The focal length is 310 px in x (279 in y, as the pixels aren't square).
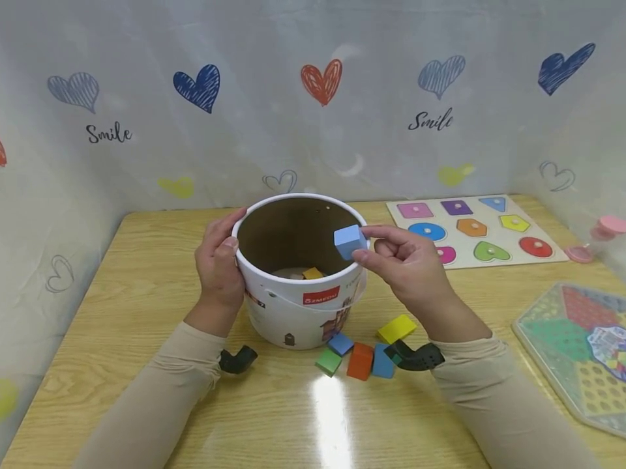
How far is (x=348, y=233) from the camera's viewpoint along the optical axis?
14.54 inches

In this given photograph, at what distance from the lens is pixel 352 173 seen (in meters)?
0.697

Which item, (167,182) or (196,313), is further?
(167,182)

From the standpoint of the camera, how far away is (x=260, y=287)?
0.369 m

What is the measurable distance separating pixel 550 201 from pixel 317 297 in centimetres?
65.8

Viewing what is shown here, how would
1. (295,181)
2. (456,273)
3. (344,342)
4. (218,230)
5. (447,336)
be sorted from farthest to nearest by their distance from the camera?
(295,181)
(456,273)
(344,342)
(218,230)
(447,336)

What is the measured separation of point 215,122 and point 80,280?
1.417 ft

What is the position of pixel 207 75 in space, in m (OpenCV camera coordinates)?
(-0.172, -0.286, 0.485)

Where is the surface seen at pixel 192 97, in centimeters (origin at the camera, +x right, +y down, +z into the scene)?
(-20.6, -26.1, 51.0)

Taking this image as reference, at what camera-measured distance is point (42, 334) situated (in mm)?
446

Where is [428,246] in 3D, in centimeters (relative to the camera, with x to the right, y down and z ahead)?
(13.1, 1.5, 36.8)

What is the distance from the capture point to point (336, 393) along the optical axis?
455mm

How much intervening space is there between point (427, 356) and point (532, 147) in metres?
0.567

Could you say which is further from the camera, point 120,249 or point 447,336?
point 120,249

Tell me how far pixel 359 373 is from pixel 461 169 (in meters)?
0.519

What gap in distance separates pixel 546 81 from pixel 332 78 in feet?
1.195

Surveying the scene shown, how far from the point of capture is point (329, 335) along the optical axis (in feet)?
1.571

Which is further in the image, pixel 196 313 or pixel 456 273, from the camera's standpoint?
pixel 456 273

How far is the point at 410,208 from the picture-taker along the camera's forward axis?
0.735 meters

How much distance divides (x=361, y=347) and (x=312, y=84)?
48.2cm

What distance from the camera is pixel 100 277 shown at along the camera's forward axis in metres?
0.576

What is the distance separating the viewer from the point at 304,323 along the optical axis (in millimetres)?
423

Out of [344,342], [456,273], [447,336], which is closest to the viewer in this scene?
[447,336]
